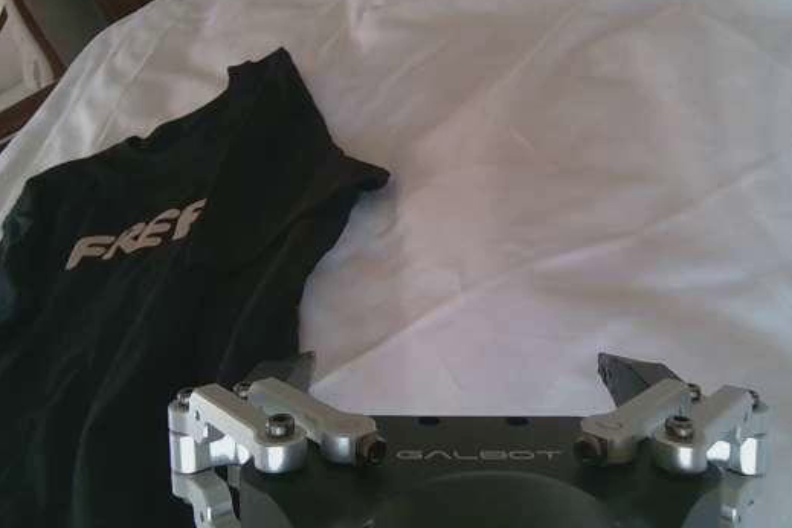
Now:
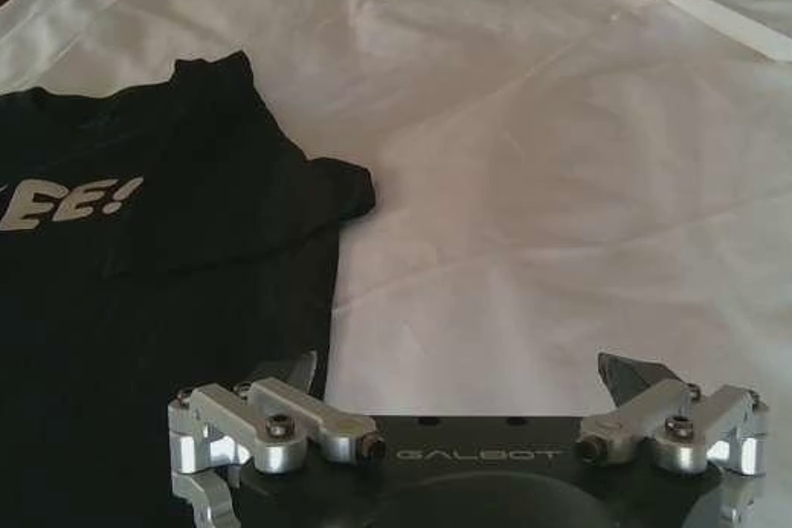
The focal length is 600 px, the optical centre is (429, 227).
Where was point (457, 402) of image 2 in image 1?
hidden
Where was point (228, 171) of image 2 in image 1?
[257, 226]
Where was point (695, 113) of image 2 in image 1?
[708, 60]
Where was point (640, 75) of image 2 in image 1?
[645, 29]
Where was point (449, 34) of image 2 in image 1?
[448, 27]
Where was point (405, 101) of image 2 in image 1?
[414, 112]
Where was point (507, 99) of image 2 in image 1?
[511, 90]
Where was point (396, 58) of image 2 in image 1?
[399, 66]
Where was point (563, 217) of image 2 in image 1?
[582, 211]
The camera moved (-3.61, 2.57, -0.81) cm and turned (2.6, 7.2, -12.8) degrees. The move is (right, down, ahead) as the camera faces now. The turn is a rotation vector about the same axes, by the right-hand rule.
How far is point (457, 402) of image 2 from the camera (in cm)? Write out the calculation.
Match in image 1: hidden, so can't triangulate
Depth ≈ 26.7 cm
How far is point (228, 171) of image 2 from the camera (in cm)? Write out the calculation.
Match in image 1: (257, 226)
Lens distortion: small
Without the rotation = (257, 226) rotated by (-2.6, -7.2, 12.8) degrees = (174, 205)
Disparity in x = 174 − 228 = -54 px
Pixels from centre = 174 − 429 = -255 px
Depth = (focal length × move right − pixels from centre × move ahead) / disparity = (600 × (-3.61) − (-255) × (-0.81)) / (-54) = (-2166 − 206.55) / (-54) = -2372.55 / (-54) = 43.9 cm
